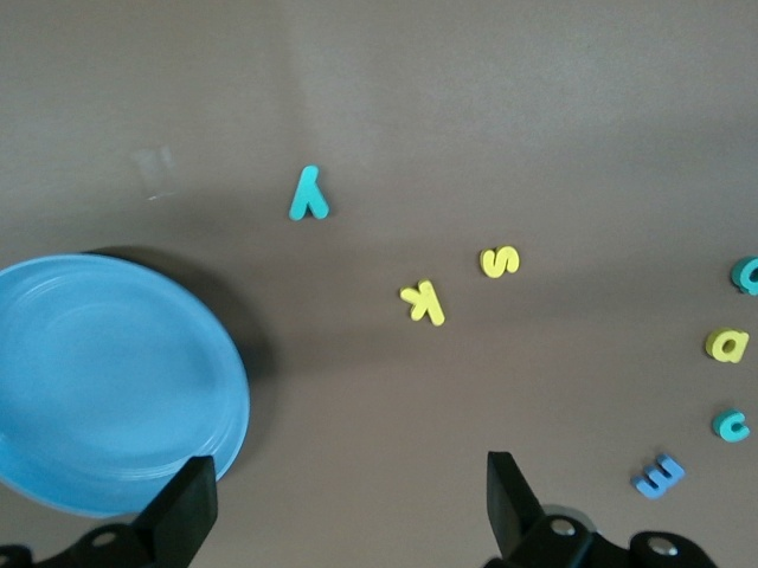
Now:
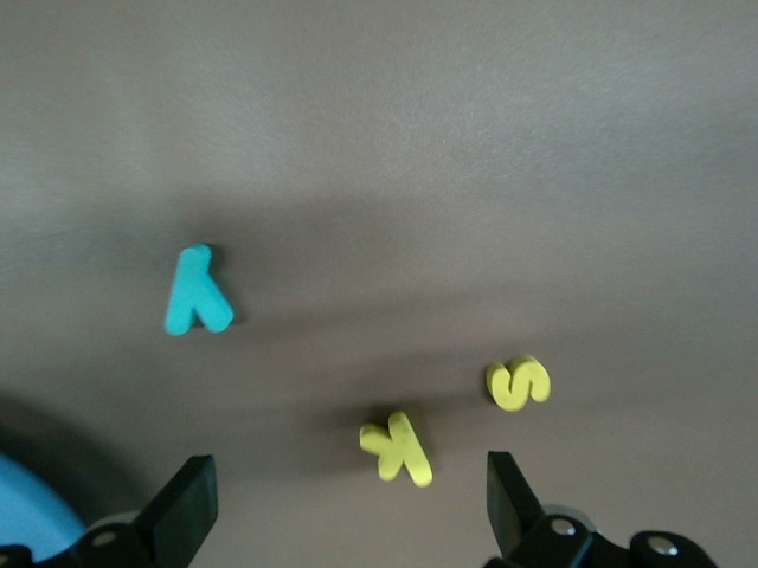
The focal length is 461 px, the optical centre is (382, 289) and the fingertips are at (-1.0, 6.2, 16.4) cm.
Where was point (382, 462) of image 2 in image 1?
[413, 308]
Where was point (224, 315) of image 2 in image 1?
[324, 209]
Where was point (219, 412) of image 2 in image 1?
[315, 270]
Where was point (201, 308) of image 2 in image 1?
[312, 203]
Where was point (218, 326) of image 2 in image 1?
[321, 215]
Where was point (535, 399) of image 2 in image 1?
[509, 271]
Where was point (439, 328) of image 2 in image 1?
[453, 224]
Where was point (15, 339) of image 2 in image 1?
[196, 219]
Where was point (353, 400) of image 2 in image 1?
[397, 268]
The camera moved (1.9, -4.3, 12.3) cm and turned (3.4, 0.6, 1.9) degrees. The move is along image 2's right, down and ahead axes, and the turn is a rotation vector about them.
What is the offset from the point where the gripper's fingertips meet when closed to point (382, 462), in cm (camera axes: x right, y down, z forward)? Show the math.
In image 1: (413, 308)
Lens distortion: small
Corrected for the turn = (413, 308) rotated by (-3.4, -0.6, -1.9) degrees = (409, 335)
Disparity in y = 335 - 462 = -127 px
Pixels from centre = 335 - 289 = 46 px
Depth = (focal length * move down - pixels from centre * move ahead) / disparity = (461 * (-4.3) - 46 * 12.3) / (-127) = (-1982.3 - 565.8) / (-127) = -2548.1 / (-127) = 20.1 cm
Right of the camera = (x - centre x) * depth / focal length = (382 - 382) * 20.1 / 461 = 0.0 cm
Down from the camera = (y - centre y) * depth / focal length = (462 - 289) * 20.1 / 461 = 7.5 cm
From the fingertips = (right, down, depth) - fingertips = (0.0, 7.5, 20.1) - (-1.0, 6.2, 16.4) = (1.0, 1.3, 3.7) cm
Is that point where the fingertips would close? no
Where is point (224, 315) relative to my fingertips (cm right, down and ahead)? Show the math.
In image 1: (324, 209)
Lens distortion: small
Corrected for the turn = (324, 209) rotated by (-3.4, -0.6, -1.9) degrees = (317, 239)
Disparity in x = 317 - 224 = 93 px
Pixels from centre = 317 - 382 = -65 px
Depth = (focal length * move right - pixels from centre * move ahead) / disparity = (461 * 1.9 - (-65) * 12.3) / 93 = (875.9 - (-799.5)) / 93 = 1675.4 / 93 = 18.0 cm
Right of the camera = (x - centre x) * depth / focal length = (224 - 382) * 18.0 / 461 = -6.2 cm
Down from the camera = (y - centre y) * depth / focal length = (315 - 289) * 18.0 / 461 = 1.0 cm
From the fingertips = (right, down, depth) - fingertips = (-6.2, 1.0, 18.0) - (-1.0, 6.2, 16.4) = (-5.2, -5.2, 1.6) cm
Is that point where the fingertips would close? no
